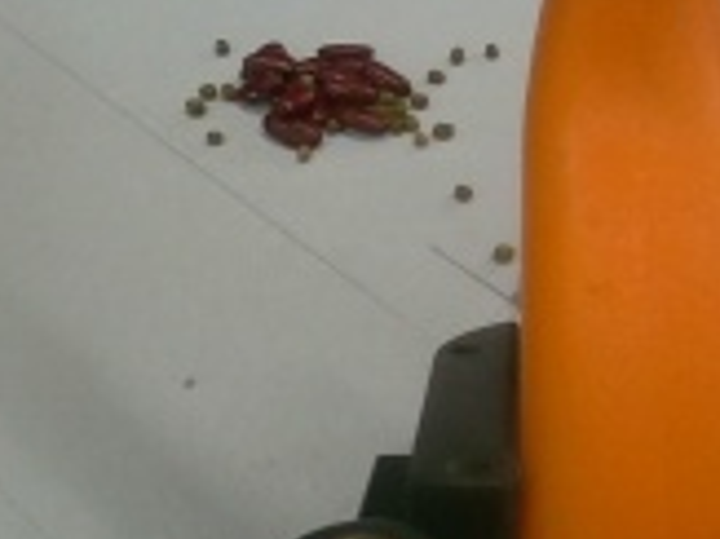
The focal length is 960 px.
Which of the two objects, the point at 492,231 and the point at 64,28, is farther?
the point at 64,28

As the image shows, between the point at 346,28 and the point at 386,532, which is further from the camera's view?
the point at 346,28

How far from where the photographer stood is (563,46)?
0.354 feet

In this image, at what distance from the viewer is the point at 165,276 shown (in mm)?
256

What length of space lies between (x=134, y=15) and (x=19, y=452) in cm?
15.6

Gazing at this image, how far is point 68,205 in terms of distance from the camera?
0.899 feet

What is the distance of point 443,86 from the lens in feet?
0.978

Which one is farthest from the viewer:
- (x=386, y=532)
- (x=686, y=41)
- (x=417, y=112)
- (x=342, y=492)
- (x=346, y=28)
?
(x=346, y=28)

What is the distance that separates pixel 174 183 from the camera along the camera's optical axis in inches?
10.93

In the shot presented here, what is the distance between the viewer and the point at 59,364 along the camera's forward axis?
0.241m

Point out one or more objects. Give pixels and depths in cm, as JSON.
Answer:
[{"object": "orange plastic brush handle", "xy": [651, 262], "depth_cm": 8.8}]

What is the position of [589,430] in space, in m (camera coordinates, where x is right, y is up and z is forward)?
(0.020, -0.014, 0.081)

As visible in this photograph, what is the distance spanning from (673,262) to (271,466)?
14.7 cm

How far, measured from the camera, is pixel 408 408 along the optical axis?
226mm

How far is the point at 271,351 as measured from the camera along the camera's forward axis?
23.9 cm

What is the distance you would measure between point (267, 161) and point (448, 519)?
0.697ft

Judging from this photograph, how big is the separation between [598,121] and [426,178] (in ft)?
0.575

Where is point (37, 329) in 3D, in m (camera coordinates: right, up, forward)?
(-0.076, -0.015, 0.248)
